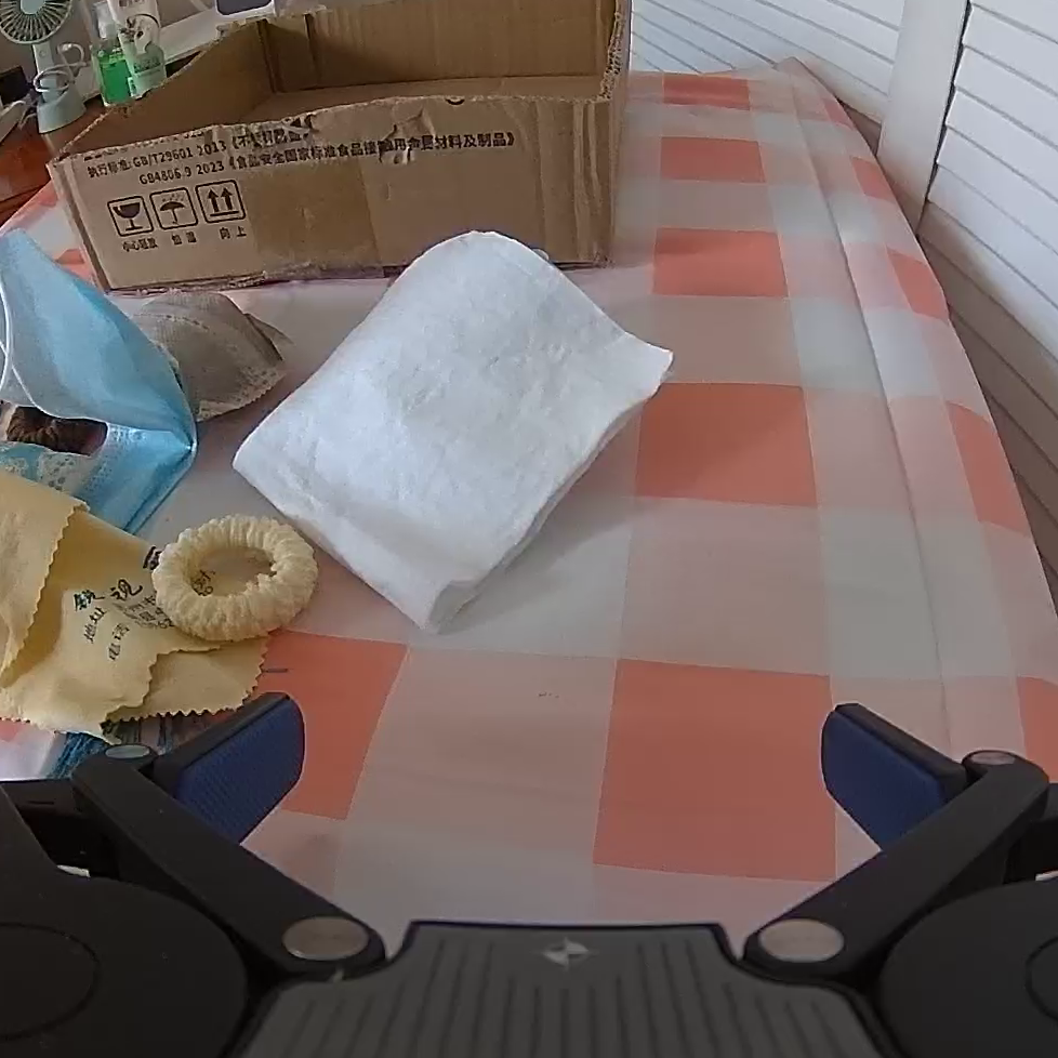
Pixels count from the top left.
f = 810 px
**A crop window starts centred on the image; to move it farther from the open cardboard box at pixel (x=367, y=157), should it slide right or left?**
Right

**Would a hand coming straight in from the left edge of the frame pass the blue face mask at pixel (x=75, y=362)'s horizontal position before reaching the cream scrunchie at pixel (x=237, y=579)'s?**
Yes

**If I pad the canvas so the cream scrunchie at pixel (x=237, y=579) ends up centred, which side needs the extra padding, left or right?**
Left

**If the hand sits mid-frame, which side of it, right or left, has more room to spare because of the yellow cloth at pixel (x=21, y=633)?**
Right

**Cropping in from just one edge, from which edge, bottom or top, would the cream scrunchie at pixel (x=237, y=579) survive longer than the blue face mask at pixel (x=75, y=362)?**
Top

**Say someone nudges the open cardboard box at pixel (x=367, y=157) straight away from the middle of the picture. Would it slide left or right?**
Left

